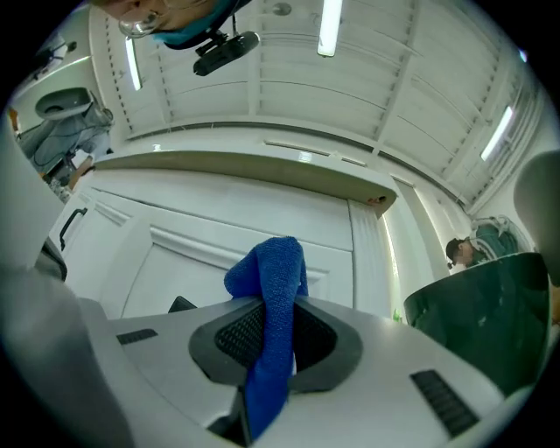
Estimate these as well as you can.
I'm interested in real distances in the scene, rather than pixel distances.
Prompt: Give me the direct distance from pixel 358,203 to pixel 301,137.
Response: 205 centimeters

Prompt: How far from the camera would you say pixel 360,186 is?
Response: 18 centimeters

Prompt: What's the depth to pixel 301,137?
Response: 175 centimeters

